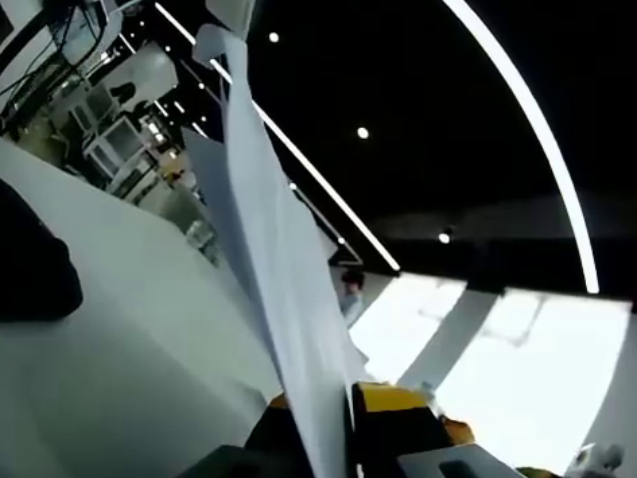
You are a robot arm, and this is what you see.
### How far into the scene is the spot at pixel [173, 201], counting from the camera in meters? A rough figure will do. Digits only.
1.2

### The spot at pixel [542, 372] is how far from the camera in meters? A rough figure will do. Digits only.
1.8

### How do the spot at pixel [437, 230] and the spot at pixel [235, 365] compare, which is closer to the camera?
spot at pixel [235, 365]

### What is the depth value of the spot at pixel [550, 152] in meters? A rough figure will do. Digits only.
1.3

### How far off is the spot at pixel [422, 276] from whoever took this picture in meters? A rough figure will do. Digits only.
4.5

